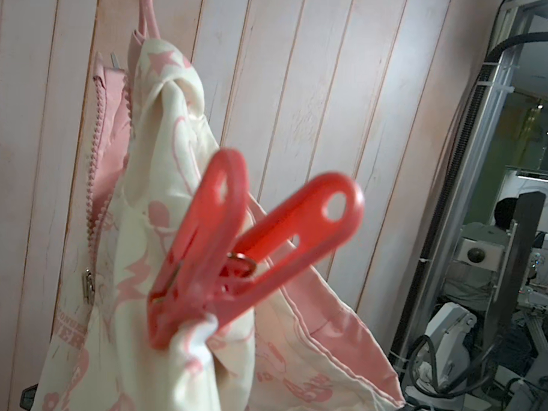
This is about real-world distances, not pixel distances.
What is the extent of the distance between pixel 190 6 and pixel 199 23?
0.076 feet

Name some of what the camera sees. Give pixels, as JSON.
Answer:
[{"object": "red clothespin", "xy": [225, 259]}]

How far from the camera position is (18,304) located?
544 mm

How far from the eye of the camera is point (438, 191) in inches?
27.79

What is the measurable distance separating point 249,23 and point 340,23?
0.440ft

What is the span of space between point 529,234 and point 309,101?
0.326m

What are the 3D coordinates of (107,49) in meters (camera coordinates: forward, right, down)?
(0.531, -0.231, -0.202)

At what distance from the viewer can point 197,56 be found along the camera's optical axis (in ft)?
1.881

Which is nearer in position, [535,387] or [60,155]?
[60,155]

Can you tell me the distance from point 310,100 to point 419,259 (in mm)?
305

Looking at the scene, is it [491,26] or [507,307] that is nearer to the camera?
[507,307]

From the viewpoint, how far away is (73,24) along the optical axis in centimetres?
50.9

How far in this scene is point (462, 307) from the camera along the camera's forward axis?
70.4 centimetres

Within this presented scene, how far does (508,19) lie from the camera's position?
663mm

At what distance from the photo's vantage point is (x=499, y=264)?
0.638 m

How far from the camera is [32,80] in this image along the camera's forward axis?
501 mm

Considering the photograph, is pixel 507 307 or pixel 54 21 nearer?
pixel 54 21

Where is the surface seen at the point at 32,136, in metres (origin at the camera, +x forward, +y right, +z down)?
(0.512, -0.337, -0.091)
